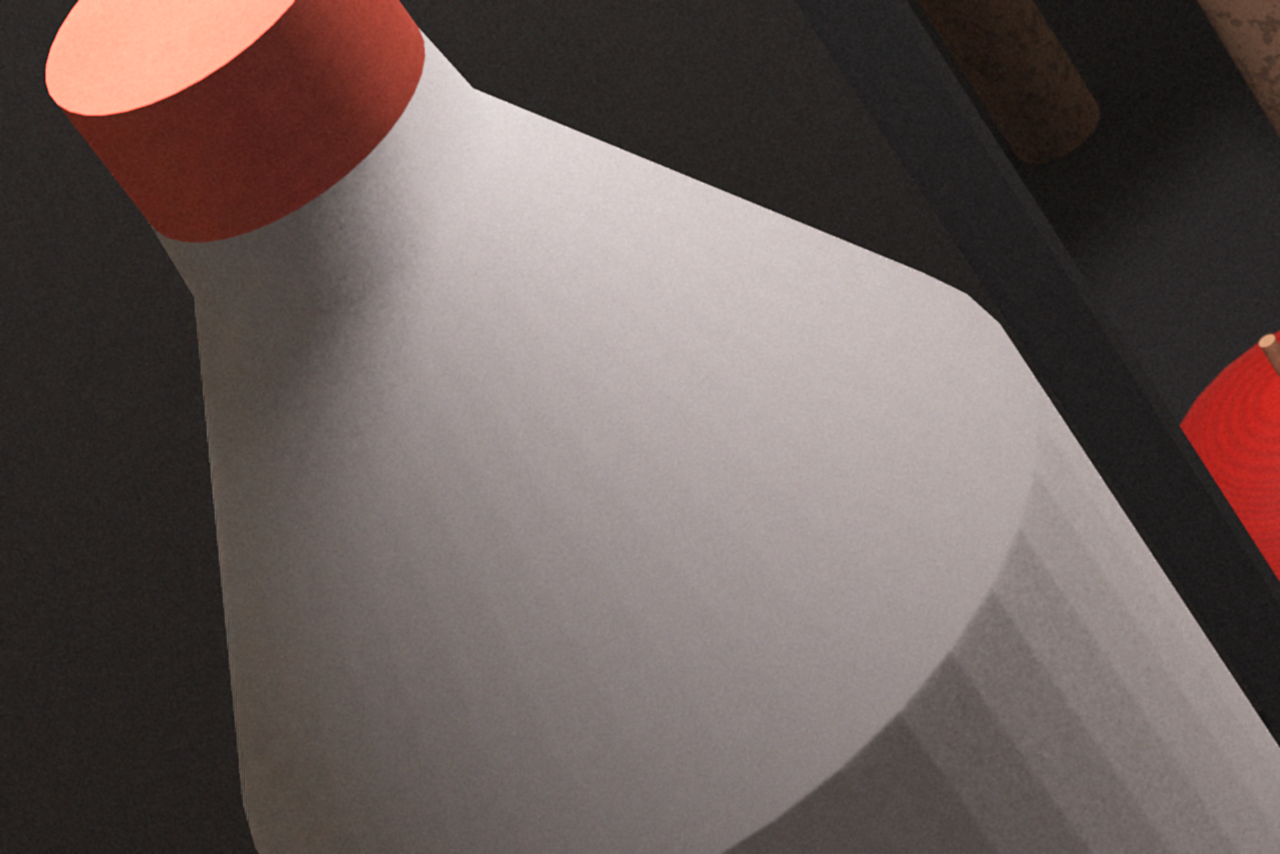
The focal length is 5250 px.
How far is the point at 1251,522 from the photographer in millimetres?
746

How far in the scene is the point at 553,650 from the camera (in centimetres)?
46.9

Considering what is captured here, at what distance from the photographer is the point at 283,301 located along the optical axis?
46.7 centimetres

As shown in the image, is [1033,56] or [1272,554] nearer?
[1272,554]

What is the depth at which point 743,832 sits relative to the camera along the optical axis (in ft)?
1.54

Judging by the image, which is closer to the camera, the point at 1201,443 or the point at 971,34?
the point at 1201,443

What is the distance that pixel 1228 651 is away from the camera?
0.65m

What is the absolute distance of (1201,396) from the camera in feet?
2.54

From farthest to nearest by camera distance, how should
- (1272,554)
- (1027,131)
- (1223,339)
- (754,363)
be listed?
(1027,131) → (1223,339) → (1272,554) → (754,363)

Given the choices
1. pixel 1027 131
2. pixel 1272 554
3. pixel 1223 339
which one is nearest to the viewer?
pixel 1272 554

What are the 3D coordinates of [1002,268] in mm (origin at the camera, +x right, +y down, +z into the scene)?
(42, -18, 610)

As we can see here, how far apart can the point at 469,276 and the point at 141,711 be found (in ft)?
0.60

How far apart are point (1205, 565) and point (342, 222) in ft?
0.66

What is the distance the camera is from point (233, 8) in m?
0.46

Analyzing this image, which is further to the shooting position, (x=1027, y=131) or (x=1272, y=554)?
(x=1027, y=131)

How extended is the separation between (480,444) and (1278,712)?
0.689 feet

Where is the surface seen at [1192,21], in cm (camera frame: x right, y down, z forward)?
(10.1, -7.4, 96.3)

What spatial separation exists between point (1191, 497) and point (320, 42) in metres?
0.20

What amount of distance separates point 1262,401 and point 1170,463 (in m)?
0.13

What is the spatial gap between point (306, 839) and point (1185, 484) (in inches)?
6.74

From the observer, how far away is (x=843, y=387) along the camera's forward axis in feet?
1.57

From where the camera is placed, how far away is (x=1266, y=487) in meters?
0.75

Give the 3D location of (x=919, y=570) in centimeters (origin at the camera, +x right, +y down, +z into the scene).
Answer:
(2.5, 1.3, 47.6)
